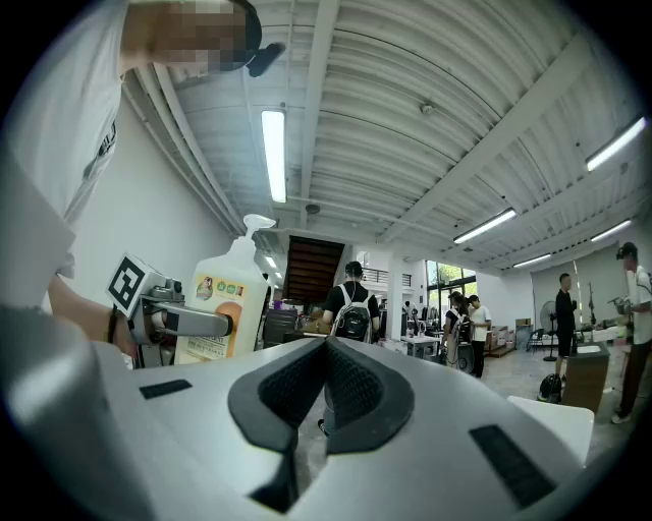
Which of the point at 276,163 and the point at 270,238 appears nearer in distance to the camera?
the point at 276,163

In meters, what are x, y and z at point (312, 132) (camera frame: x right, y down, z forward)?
(-0.132, -1.158, 1.162)

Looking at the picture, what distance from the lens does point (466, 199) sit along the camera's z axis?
5.742 ft

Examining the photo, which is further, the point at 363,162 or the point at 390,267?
the point at 390,267

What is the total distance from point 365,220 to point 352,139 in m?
1.57

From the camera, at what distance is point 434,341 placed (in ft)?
8.14

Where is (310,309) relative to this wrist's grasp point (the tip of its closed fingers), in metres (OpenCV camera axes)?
(-0.397, 1.162, 3.531)

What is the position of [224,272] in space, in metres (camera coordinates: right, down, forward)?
(-0.136, 0.016, 0.183)

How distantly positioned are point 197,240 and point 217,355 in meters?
2.88

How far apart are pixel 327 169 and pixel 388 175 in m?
0.77

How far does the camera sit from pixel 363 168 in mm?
1690

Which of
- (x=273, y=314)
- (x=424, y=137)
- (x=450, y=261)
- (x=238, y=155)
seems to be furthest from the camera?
(x=450, y=261)

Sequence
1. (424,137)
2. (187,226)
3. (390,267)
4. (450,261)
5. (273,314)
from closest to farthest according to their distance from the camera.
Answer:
(424,137) → (187,226) → (273,314) → (390,267) → (450,261)

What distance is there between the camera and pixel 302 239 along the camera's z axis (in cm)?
346.0

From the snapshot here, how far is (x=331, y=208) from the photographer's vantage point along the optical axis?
8.321 ft

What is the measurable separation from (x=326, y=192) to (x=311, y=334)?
209.7 centimetres

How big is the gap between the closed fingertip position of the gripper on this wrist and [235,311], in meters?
0.13

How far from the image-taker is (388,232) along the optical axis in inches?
113.92

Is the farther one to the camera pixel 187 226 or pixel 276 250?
pixel 276 250

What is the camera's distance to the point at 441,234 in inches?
93.57

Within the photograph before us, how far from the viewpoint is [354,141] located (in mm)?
1366

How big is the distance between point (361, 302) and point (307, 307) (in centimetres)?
272.9

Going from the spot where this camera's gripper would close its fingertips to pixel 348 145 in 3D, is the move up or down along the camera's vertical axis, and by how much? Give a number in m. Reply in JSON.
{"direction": "up", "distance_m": 1.290}

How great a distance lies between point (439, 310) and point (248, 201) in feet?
30.98

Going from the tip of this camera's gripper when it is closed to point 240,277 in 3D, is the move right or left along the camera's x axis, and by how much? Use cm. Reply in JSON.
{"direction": "left", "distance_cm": 10.7}

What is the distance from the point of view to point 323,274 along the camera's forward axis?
4.00 m

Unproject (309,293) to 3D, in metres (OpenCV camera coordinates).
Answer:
(-0.494, 0.942, 4.242)
